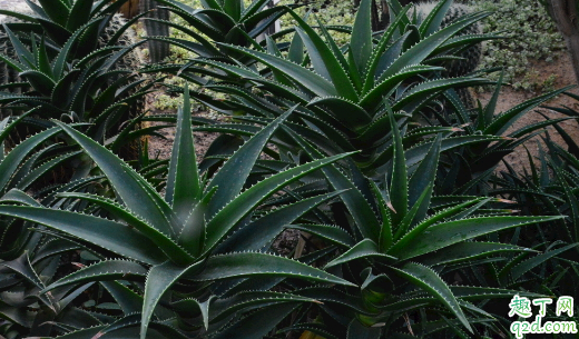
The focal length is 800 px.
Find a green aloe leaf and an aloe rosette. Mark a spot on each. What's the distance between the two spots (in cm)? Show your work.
Green aloe leaf: at (460, 233), depth ≈ 139.2 cm
Aloe rosette: at (413, 248), depth ≈ 139.5 cm
Offset in the image plane ≈ 8.5 cm
Depth offset = 139.5 - 139.2 = 0.3 cm
Total distance = √(offset in the image plane² + depth offset²) = √(8.5² + 0.3²) = 8.5 cm
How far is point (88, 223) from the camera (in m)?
1.314
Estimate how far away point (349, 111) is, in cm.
162.3
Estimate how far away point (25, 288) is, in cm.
166.1
